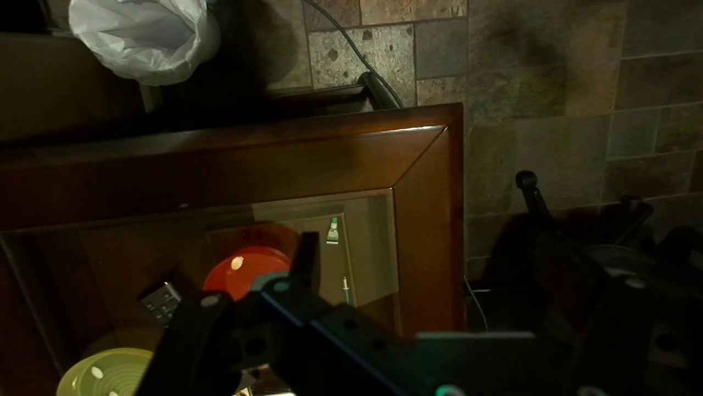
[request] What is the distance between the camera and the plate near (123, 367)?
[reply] 54.9 cm
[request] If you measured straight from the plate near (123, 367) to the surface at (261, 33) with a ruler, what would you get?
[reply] 91.8 cm
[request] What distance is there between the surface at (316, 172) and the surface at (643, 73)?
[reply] 123.9 cm
